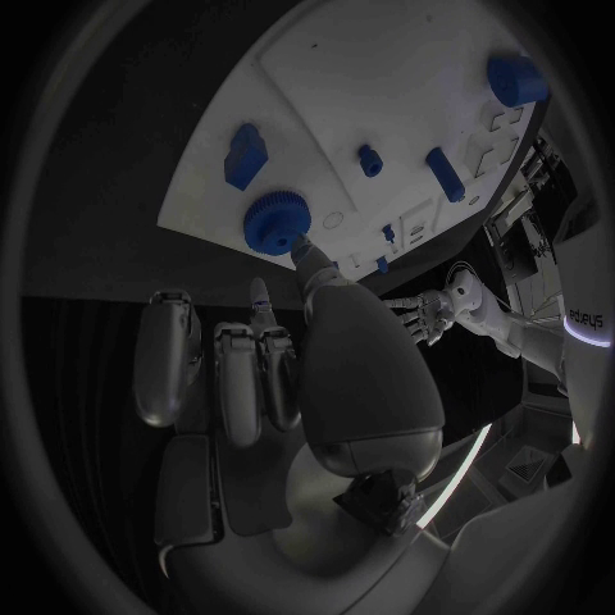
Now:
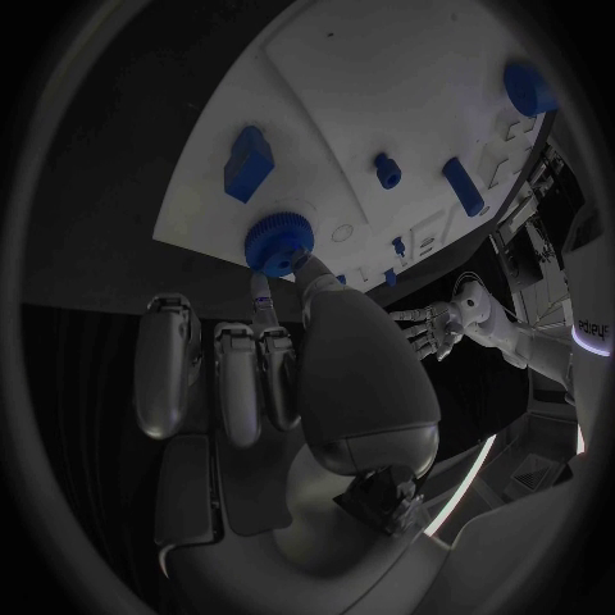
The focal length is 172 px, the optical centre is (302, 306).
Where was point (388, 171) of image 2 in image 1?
[370, 160]
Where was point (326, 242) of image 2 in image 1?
[318, 228]
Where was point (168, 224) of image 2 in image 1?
[171, 212]
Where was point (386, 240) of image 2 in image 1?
[376, 227]
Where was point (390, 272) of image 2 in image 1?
[382, 260]
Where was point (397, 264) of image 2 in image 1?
[388, 252]
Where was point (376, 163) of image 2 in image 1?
[359, 154]
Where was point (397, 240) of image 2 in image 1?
[387, 227]
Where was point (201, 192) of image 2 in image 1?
[203, 182]
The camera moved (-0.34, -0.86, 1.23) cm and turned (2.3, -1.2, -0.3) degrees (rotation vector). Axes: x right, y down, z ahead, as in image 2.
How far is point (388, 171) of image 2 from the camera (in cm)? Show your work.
In image 1: (370, 160)
Lens distortion: too large to triangulate
Depth ≈ 7.9 cm
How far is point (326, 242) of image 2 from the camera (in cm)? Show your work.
In image 1: (318, 228)
Lens distortion: too large to triangulate
Depth ≈ 17.4 cm
